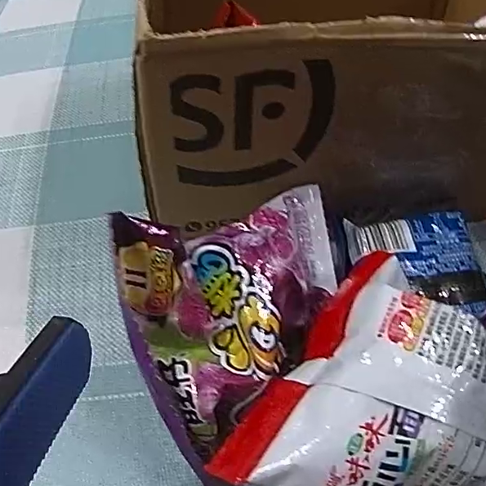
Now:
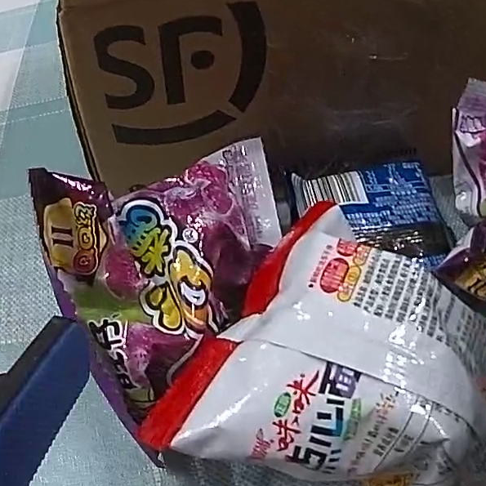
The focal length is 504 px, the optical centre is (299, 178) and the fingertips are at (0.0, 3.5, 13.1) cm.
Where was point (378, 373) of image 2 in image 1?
[438, 415]
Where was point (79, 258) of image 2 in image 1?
[152, 300]
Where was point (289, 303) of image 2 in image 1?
[358, 350]
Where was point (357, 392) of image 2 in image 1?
[421, 433]
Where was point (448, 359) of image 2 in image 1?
out of view
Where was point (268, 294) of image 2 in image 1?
[332, 339]
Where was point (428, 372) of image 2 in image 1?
[479, 414]
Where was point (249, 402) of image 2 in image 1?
[323, 441]
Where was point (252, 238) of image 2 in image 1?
[309, 282]
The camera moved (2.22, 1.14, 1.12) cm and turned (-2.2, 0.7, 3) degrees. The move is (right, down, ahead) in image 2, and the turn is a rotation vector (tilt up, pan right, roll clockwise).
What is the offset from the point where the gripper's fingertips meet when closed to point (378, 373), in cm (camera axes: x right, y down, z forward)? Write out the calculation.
Match in image 1: (438, 415)
Lens distortion: too large to triangulate
Depth by eye ≈ 12.3 cm
Right of the camera ≈ 2.1 cm
Down from the camera ≈ 5.1 cm
Offset = (right, down, depth) - fingertips = (2.1, 5.1, 12.3) - (0.0, 3.5, 13.1) = (2.1, 1.6, -0.8) cm
Would closing now pinch that exact spot? maybe
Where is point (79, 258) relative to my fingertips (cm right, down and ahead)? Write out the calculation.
Match in image 1: (152, 300)
Lens distortion: too large to triangulate
Depth by eye ≈ 15.0 cm
Right of the camera ≈ -7.1 cm
Down from the camera ≈ 2.6 cm
Offset = (right, down, depth) - fingertips = (-7.1, 2.6, 15.0) - (0.0, 3.5, 13.1) = (-7.1, -0.9, 1.9) cm
Would closing now pinch that exact spot? no
